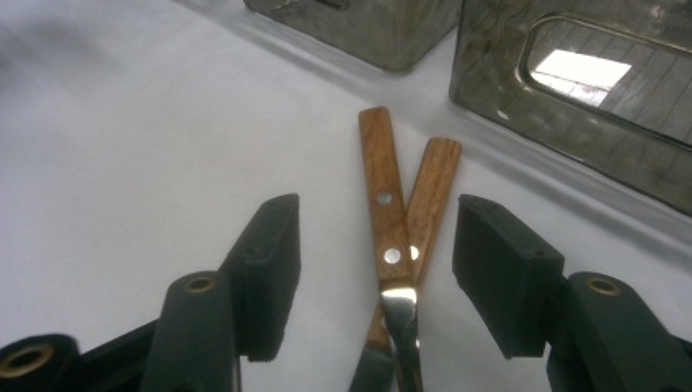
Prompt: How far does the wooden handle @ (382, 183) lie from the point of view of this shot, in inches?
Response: Roughly 5.9 inches.

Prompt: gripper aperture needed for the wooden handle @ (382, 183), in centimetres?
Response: Roughly 1.3 centimetres.

